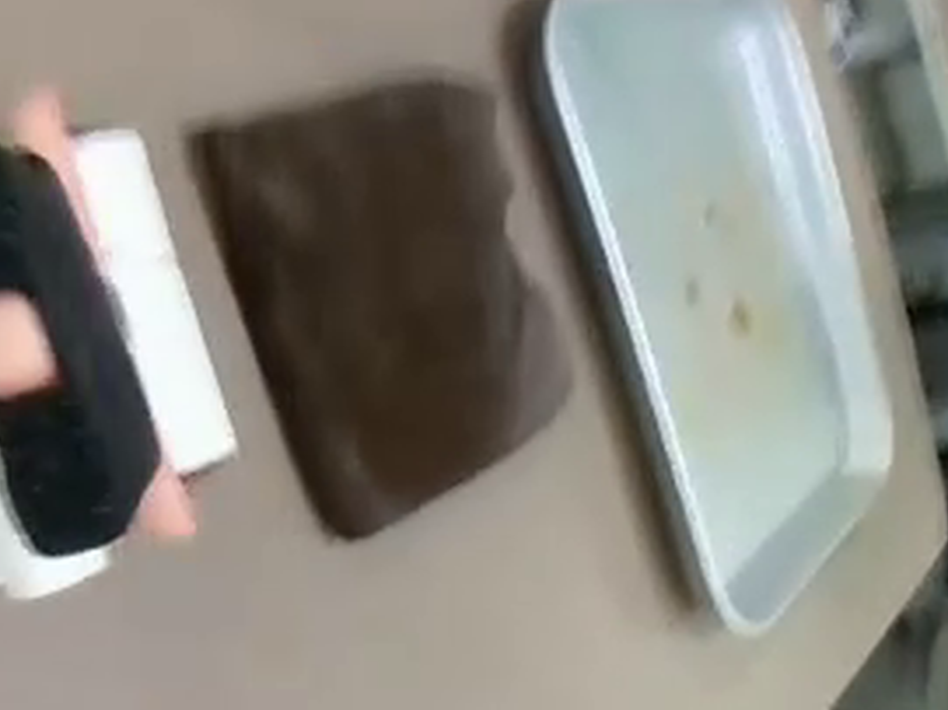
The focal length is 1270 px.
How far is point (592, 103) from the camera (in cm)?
63.5
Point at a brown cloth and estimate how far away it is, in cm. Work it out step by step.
Pixel: (400, 330)
Edge pixels: (334, 98), (454, 489)
Apparent size = sqrt((454 - 334)**2 + (489 - 98)**2) = 409 px
Actual size ~ 16.5 cm
Depth = focal length * actual size / apparent size = 1270 * 16.5 / 409 = 51.2 cm
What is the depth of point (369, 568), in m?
0.49
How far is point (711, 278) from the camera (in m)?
0.71
